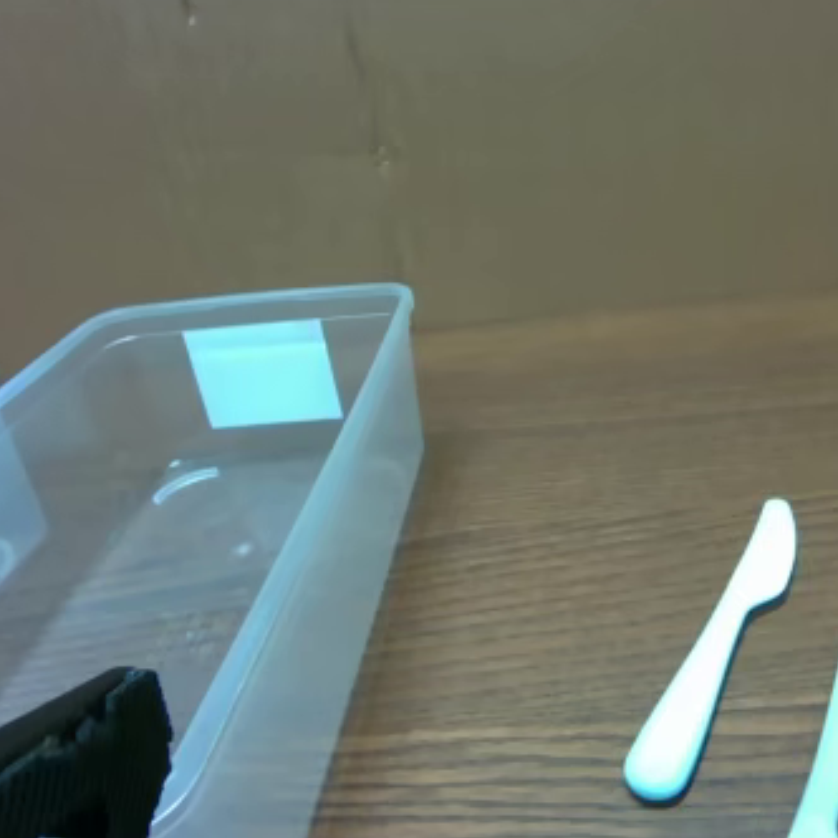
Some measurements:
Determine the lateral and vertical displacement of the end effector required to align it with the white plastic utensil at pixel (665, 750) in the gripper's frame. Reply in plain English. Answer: Go 4.2 centimeters to the right and 15.3 centimeters down.
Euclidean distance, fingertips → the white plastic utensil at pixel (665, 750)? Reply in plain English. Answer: approx 21.1 centimeters
